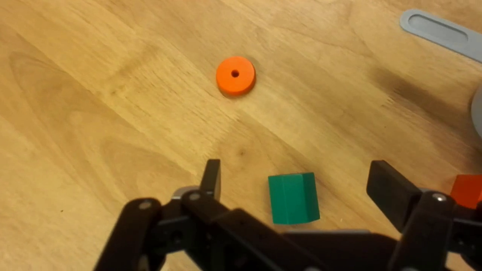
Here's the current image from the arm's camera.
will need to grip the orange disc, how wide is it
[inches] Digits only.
1.4
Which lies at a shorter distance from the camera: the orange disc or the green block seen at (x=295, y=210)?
green block
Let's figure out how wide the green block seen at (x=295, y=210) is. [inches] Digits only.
1.4
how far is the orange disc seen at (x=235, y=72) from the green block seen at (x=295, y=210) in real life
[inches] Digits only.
5.3
